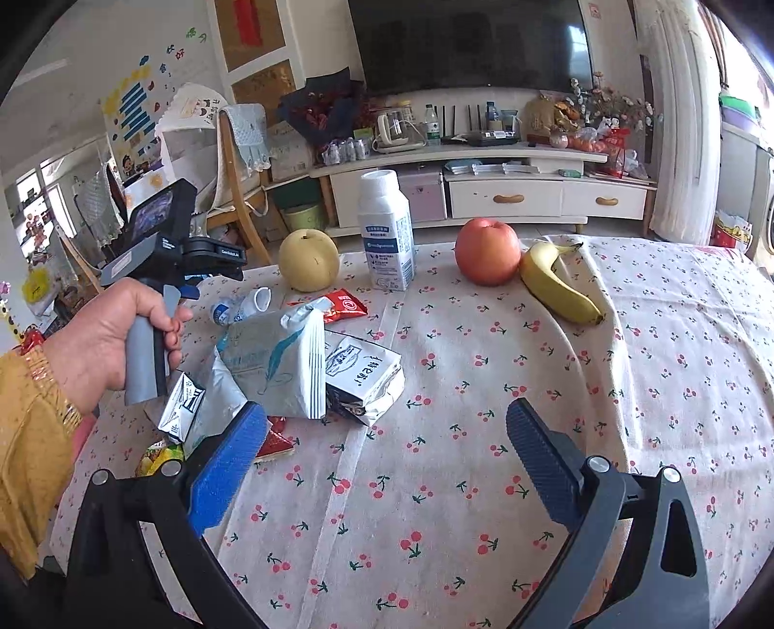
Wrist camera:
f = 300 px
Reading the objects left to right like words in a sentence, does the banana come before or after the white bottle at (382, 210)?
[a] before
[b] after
[b] after
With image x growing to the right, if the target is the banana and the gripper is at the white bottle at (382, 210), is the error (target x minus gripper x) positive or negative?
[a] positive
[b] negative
[a] positive
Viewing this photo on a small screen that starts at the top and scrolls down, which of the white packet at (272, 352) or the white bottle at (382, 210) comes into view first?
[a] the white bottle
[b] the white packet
[a] the white bottle
